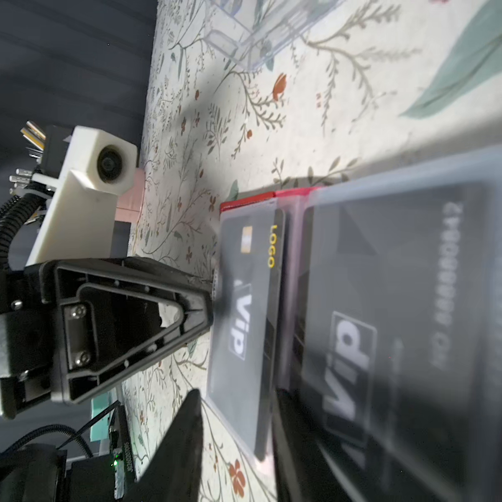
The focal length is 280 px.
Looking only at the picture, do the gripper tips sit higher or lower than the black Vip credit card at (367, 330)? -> lower
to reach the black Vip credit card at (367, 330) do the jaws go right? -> yep
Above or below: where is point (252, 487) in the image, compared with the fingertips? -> below
